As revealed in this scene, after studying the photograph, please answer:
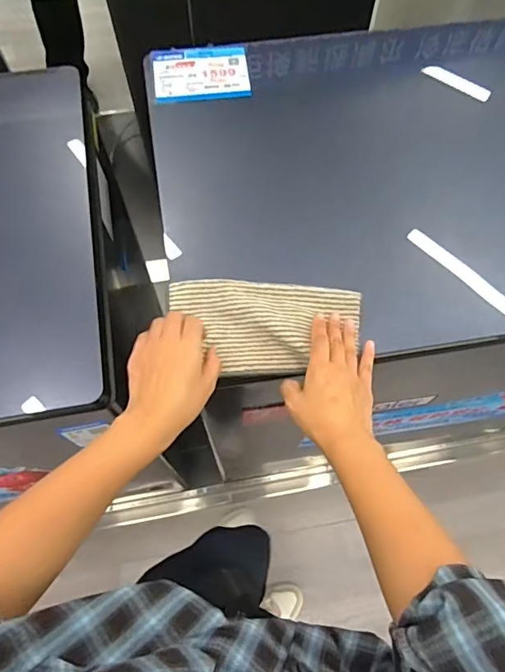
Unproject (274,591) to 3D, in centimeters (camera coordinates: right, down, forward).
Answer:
(5.9, 68.0, 121.5)

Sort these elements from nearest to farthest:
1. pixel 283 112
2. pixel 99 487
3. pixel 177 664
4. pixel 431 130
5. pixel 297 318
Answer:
pixel 177 664 < pixel 99 487 < pixel 297 318 < pixel 283 112 < pixel 431 130

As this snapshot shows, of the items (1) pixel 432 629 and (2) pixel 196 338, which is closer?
(1) pixel 432 629

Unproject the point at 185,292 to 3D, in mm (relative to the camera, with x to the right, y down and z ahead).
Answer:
(-80, -48, 576)

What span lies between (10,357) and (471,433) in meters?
1.441

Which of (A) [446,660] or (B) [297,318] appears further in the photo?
(B) [297,318]

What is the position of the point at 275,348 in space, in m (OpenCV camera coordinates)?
(0.027, 0.017, 0.550)

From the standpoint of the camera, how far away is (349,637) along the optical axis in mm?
385

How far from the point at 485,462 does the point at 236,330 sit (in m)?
1.355

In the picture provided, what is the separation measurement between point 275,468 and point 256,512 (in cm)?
15.1

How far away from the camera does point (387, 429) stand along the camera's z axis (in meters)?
1.011

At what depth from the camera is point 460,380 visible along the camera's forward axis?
131.4cm

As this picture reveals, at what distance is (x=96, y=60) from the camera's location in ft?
6.828

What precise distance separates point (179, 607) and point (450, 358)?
1.151 meters

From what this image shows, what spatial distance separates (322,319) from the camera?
0.534m

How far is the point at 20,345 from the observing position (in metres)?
1.487

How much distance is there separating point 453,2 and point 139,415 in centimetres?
150.5

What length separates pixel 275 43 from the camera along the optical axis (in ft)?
3.212

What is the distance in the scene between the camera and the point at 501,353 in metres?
1.315

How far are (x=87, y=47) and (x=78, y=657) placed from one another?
2.266 metres

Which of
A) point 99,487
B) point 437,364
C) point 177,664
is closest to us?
point 177,664

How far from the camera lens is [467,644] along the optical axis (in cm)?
27.3

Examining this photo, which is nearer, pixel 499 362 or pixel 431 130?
pixel 499 362
